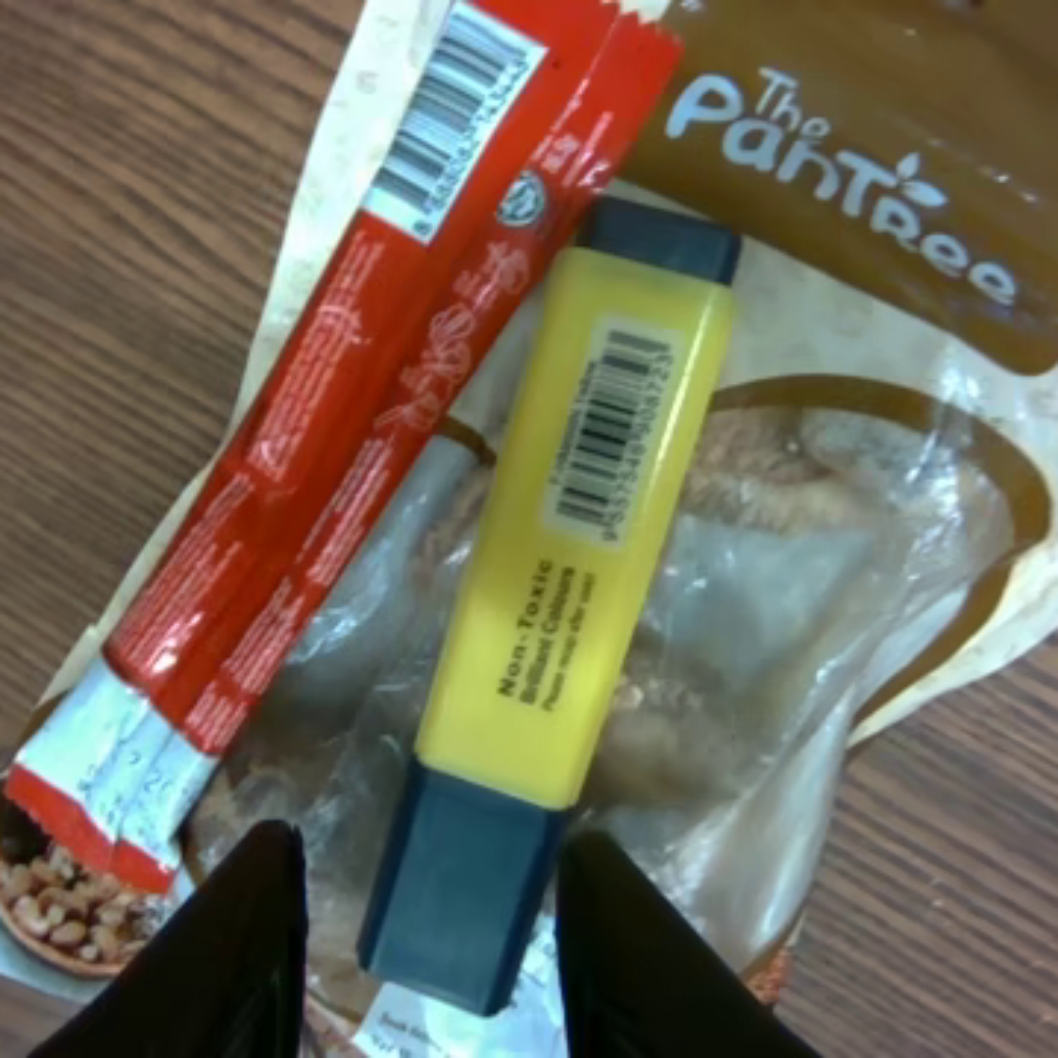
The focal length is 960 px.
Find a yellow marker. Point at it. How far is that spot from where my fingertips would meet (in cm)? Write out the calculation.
Where the fingertips would meet: pixel (439, 875), depth ≈ 9.5 cm
Yellow marker: pixel (636, 327), depth ≈ 12.3 cm
Ahead = object depth - fingertip depth = 12.3 - 9.5 = 2.8 cm
Right of the fingertips ≈ 2.5 cm
Down from the fingertips ≈ -6.0 cm
Total distance = √(ahead² + right² + down²) = √(2.8² + 2.5² + (-6.0)²) = 7.1 cm
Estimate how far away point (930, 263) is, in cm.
12.7
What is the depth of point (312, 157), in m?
0.17
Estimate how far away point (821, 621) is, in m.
0.13
